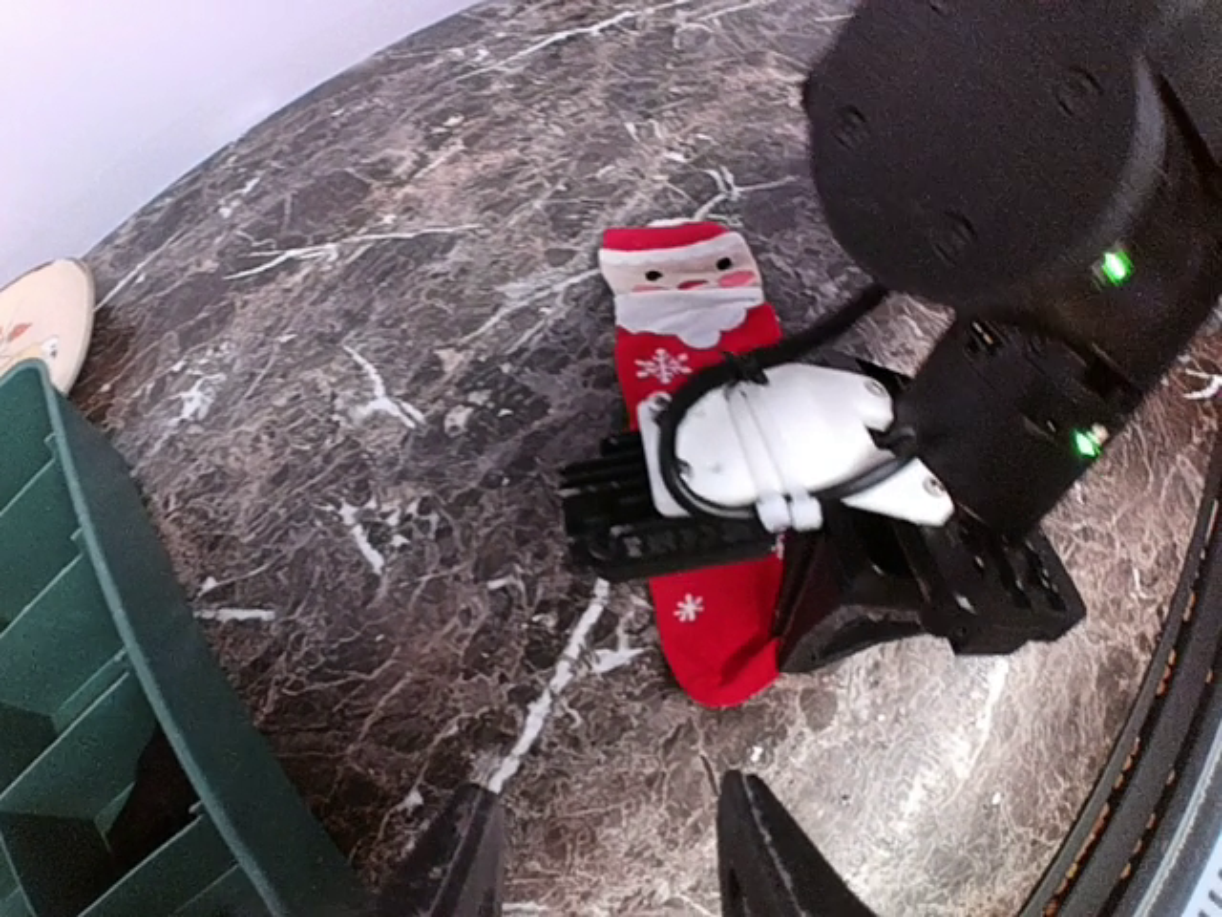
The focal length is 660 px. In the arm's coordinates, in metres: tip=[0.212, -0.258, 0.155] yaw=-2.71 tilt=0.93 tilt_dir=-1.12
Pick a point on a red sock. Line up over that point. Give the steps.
Red sock: pixel (684, 281)
Going straight down, the gripper lands at: (622, 801)
Error right in the picture ≈ 0.039 m
Error up in the picture ≈ 0.236 m
Picture right, in the arm's axes = (cos(yaw), sin(yaw)) = (cos(-2.71), sin(-2.71)) = (-0.908, -0.418)
Picture up, in the arm's axes = (-sin(yaw), cos(yaw)) = (0.418, -0.908)
Move = error right × picture right + error up × picture up = 0.039 × (-0.908, -0.418) + 0.236 × (0.418, -0.908) = (0.063, -0.231) m
Goal = tip + move = (0.212, -0.258) + (0.063, -0.231) = (0.275, -0.489) m
Length of the move = √(0.063² + (-0.231)²) = 0.239 m
Lined up to begin with (within 0.02 m)? 0.239 ≥ 0.02, so no
